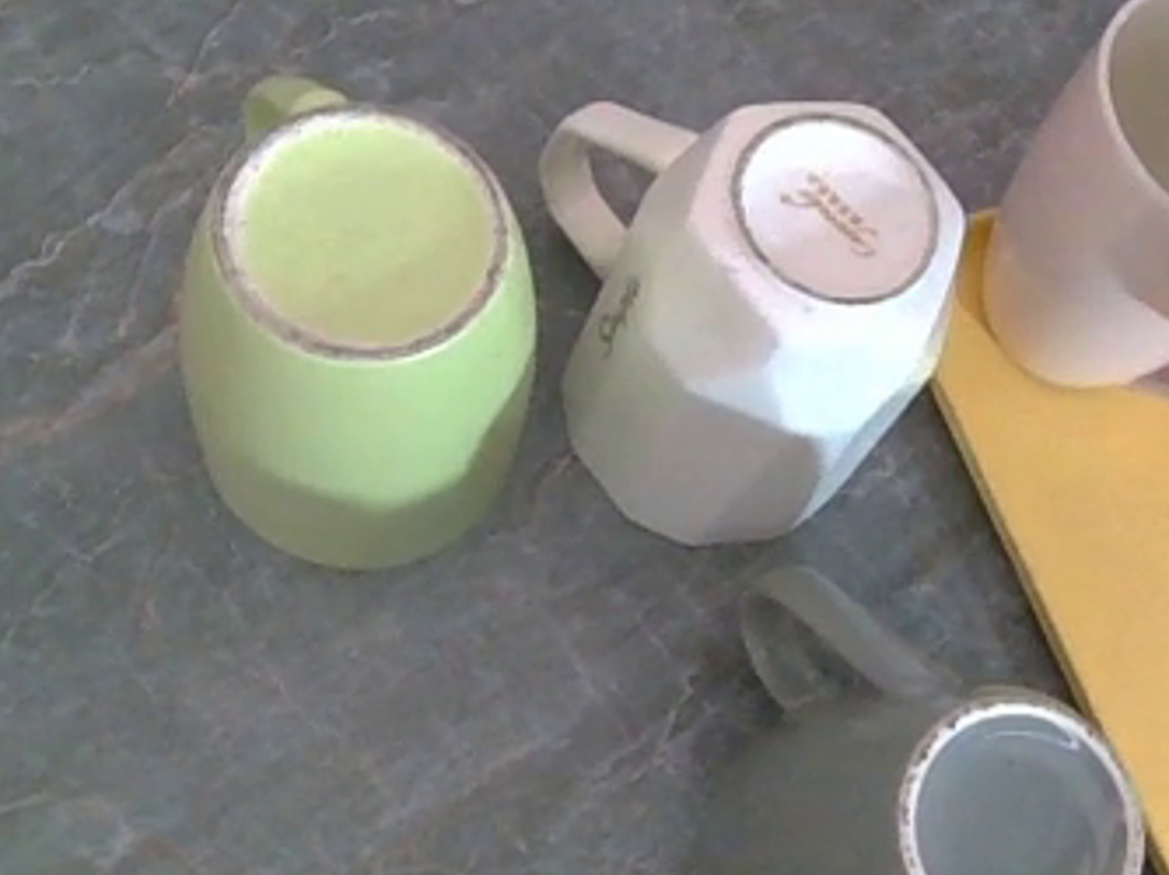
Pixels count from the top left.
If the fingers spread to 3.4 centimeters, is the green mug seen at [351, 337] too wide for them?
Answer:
yes
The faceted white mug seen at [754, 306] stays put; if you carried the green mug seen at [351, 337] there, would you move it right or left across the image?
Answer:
right
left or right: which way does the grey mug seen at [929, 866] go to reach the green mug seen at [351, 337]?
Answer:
left
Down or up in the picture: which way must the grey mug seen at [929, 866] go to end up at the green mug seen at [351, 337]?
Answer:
up
